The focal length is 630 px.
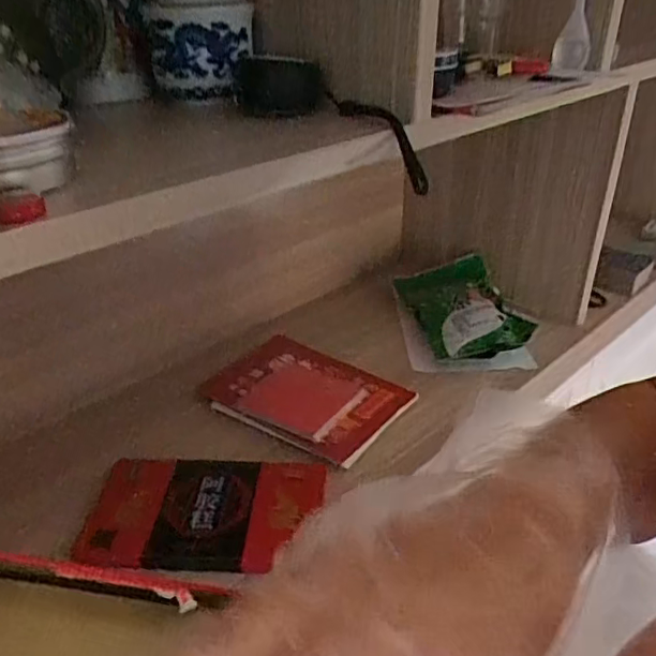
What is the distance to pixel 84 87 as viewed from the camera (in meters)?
0.50

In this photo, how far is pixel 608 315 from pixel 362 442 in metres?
0.45

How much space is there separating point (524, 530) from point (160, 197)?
227 millimetres

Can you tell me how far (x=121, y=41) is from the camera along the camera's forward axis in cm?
47.7

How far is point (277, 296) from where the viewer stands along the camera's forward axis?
0.88 m

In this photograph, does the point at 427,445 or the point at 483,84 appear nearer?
the point at 483,84

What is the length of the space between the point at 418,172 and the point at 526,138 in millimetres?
360

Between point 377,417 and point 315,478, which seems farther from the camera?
point 377,417

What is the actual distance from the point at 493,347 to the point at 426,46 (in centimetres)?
34.4

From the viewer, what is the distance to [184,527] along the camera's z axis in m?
0.52

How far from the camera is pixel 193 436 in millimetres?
647

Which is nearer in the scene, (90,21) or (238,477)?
(90,21)

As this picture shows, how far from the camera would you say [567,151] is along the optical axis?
2.450 ft

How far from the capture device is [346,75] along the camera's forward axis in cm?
63.0

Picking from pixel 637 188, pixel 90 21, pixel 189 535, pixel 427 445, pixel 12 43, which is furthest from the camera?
pixel 637 188

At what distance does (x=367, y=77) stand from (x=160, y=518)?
0.46m

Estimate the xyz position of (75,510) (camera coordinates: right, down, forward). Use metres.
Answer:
(-0.248, 0.179, 0.615)

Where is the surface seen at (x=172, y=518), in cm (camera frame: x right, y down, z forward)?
(-13.1, 16.0, 52.7)

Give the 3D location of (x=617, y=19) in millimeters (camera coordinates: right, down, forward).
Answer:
(285, -303, 617)

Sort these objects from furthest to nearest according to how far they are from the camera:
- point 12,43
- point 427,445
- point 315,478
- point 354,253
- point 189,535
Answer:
point 354,253, point 427,445, point 315,478, point 189,535, point 12,43

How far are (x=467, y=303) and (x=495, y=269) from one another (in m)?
0.13

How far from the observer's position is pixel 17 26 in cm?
46.1

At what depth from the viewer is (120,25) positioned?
0.47 metres
